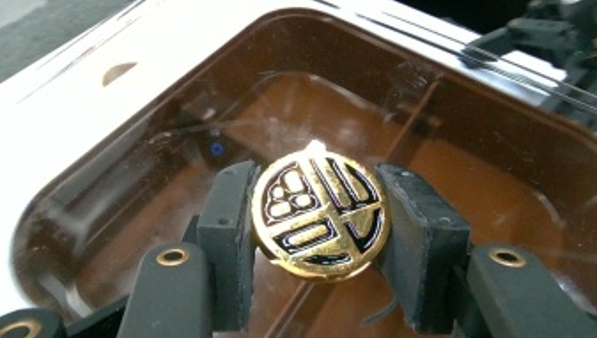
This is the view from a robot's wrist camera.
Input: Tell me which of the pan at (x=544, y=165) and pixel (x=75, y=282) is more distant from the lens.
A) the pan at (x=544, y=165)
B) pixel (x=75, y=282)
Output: A
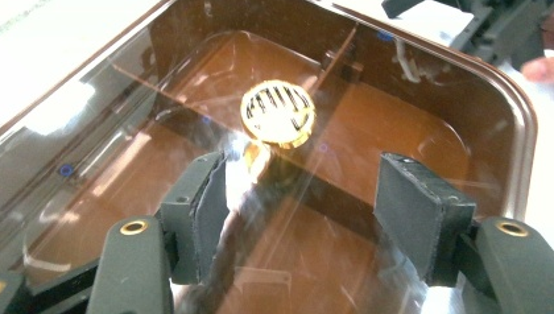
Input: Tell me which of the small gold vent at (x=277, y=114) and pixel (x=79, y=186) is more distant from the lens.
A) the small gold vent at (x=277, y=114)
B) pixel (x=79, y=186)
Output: B
